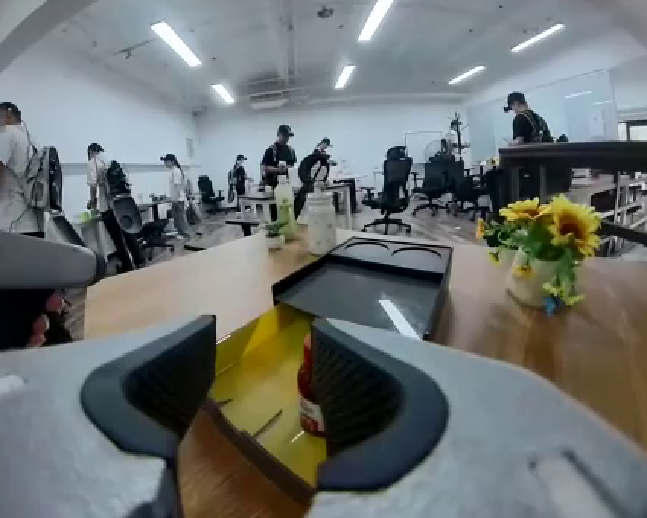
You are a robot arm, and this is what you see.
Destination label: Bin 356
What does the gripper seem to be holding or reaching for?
a small red bottle or jar
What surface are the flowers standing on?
a wooden tabletop
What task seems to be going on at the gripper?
picking up or placing an item in a box
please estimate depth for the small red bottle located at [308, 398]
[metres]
Around 0.18m.
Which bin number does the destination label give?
Bin 356
